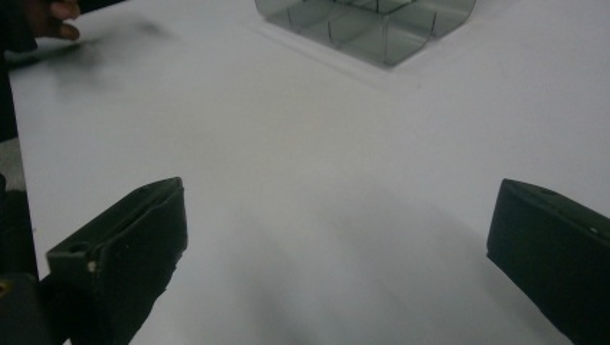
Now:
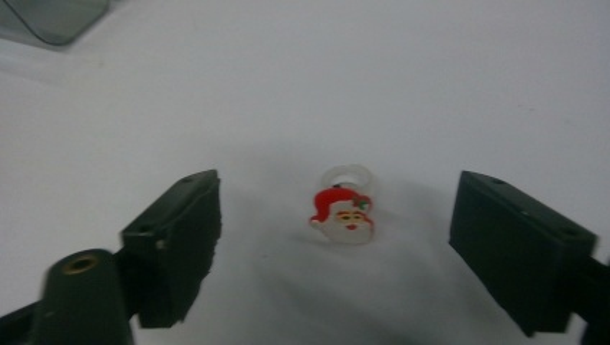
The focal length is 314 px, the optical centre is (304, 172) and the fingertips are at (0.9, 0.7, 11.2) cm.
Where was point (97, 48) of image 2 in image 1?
[416, 73]
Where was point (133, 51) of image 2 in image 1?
[444, 81]
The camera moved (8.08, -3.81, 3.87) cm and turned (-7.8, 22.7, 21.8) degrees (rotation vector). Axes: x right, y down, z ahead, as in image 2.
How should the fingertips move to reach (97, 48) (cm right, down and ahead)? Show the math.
Same point in image 1: (416, 73)
Lens distortion: small
Corrected for the turn = (416, 73) rotated by (7.8, -22.7, -21.8) degrees = (239, 16)
Shift in x = 239 − 97 = 142 px
Pixels from centre = 239 − 304 = -65 px
Depth = (focal length × move right − pixels from centre × move ahead) / shift = (314 × 8.08 − (-65) × 3.87) / 142 = (2537.12 − (-251.55)) / 142 = 2788.67 / 142 = 19.6 cm
Right of the camera ≈ -13.1 cm
Down from the camera ≈ -7.8 cm
Offset = (right, down, depth) − fingertips = (-13.1, -7.8, 19.6) − (0.9, 0.7, 11.2) = (-14.0, -8.5, 8.4) cm
Between the fingers? no
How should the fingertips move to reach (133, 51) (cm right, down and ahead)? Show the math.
Same point in image 1: (444, 81)
Lens distortion: small
Corrected for the turn = (444, 81) rotated by (7.8, -22.7, -21.8) degrees = (268, 18)
Shift in x = 268 − 133 = 135 px
Pixels from centre = 268 − 304 = -36 px
Depth = (focal length × move right − pixels from centre × move ahead) / shift = (314 × 8.08 − (-36) × 3.87) / 135 = (2537.12 − (-139.32)) / 135 = 2676.44 / 135 = 19.8 cm
Right of the camera ≈ -10.9 cm
Down from the camera ≈ -7.8 cm
Offset = (right, down, depth) − fingertips = (-10.9, -7.8, 19.8) − (0.9, 0.7, 11.2) = (-11.8, -8.5, 8.6) cm
Between the fingers? no
